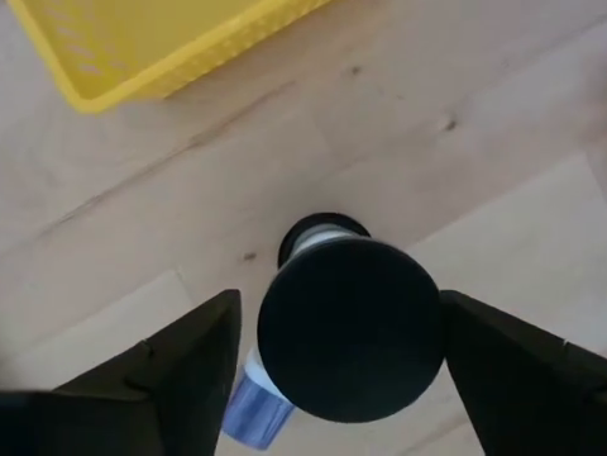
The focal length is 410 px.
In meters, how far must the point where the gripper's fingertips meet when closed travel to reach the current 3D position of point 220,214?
0.10

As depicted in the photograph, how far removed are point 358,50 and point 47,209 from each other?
16.2 centimetres

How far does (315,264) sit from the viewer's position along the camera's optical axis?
9.4 centimetres

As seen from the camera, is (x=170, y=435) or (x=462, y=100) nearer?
(x=170, y=435)

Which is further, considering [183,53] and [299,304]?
[183,53]

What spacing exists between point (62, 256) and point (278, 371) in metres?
0.15

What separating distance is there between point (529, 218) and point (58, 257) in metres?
0.22

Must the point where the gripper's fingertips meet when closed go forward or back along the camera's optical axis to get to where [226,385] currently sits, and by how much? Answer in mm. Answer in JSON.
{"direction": "back", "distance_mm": 18}

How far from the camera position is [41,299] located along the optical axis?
0.20m

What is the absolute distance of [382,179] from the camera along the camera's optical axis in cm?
19.0

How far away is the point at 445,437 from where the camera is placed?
0.20 meters

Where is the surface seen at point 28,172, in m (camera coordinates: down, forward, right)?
(-0.026, 0.189, -0.129)

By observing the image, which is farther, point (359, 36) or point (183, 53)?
point (359, 36)

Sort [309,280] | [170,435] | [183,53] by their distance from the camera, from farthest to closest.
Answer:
[183,53]
[309,280]
[170,435]

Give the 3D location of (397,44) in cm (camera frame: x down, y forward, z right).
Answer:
(-8.2, 18.4, 4.2)

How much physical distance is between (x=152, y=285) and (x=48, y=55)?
0.11 meters

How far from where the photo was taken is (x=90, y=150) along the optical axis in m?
0.19

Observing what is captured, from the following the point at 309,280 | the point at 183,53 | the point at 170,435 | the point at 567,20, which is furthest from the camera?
the point at 567,20

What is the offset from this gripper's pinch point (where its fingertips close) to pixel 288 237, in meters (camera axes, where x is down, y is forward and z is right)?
(-0.016, 0.083, -0.016)

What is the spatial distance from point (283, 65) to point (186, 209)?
3.13 inches

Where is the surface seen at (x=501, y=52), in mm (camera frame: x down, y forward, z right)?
(-79, 184, 89)

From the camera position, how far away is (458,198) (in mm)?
191

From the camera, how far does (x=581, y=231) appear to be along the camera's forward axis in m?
0.19

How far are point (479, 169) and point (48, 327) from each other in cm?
22.0

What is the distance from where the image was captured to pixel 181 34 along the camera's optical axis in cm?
18.3

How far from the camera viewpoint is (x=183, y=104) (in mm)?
186

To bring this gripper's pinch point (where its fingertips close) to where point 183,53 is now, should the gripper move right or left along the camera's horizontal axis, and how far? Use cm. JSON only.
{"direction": "left", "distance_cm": 4.7}
